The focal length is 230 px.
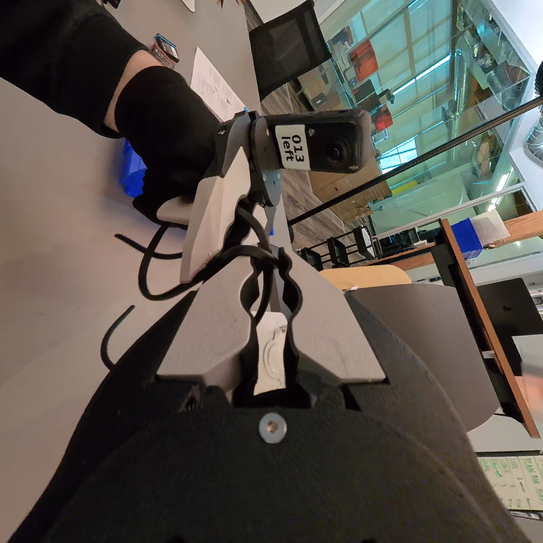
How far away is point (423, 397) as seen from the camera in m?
0.059

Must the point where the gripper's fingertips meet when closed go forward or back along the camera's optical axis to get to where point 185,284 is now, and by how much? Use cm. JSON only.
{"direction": "back", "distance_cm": 2.1}

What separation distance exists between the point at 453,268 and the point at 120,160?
177.5 cm

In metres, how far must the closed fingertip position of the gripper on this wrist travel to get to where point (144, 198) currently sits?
0.121

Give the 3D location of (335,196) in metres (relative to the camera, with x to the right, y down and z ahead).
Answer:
(1.024, -1.206, 3.658)

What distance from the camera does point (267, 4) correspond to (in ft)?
12.125

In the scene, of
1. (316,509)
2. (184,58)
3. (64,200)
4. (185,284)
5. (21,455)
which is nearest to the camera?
(316,509)

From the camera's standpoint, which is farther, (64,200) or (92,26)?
(64,200)

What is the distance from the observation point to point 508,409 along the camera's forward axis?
4.180 feet

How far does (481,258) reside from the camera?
10.354ft

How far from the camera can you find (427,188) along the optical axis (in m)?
4.257

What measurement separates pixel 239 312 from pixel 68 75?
0.256 metres

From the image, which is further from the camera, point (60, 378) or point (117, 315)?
point (117, 315)

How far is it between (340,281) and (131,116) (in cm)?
42.6

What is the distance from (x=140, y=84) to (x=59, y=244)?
223 millimetres

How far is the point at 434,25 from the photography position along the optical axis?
156.72 inches

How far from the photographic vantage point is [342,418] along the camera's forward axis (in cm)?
5.1

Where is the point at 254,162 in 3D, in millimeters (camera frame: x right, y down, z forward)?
(-13, -84, 177)

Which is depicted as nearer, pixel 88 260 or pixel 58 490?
pixel 58 490

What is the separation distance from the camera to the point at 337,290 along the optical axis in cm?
9.7

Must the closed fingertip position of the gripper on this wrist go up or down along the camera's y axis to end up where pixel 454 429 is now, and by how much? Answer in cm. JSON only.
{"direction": "down", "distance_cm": 5.2}

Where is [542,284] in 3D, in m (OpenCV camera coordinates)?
(3.724, 0.185, 3.133)

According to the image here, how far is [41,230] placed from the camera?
0.279m

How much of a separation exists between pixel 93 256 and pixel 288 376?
41.8 centimetres

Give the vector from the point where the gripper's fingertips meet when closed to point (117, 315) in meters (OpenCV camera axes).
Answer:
(-0.215, 0.076, 0.164)

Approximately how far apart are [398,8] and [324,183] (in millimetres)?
3330

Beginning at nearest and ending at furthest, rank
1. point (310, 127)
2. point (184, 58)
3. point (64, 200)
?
point (310, 127) < point (64, 200) < point (184, 58)
